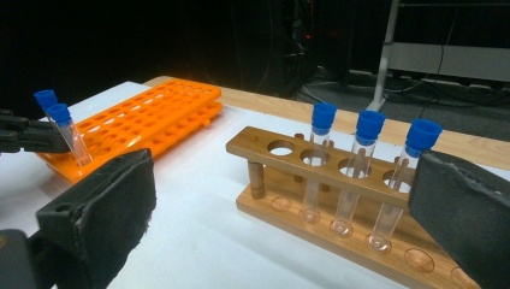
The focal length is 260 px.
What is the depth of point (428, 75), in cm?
181.8
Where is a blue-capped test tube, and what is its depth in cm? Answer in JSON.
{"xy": [426, 129], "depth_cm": 15.0}
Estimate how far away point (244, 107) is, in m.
0.509
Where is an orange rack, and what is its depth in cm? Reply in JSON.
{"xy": [150, 121], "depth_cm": 35.6}
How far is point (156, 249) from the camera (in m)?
0.247
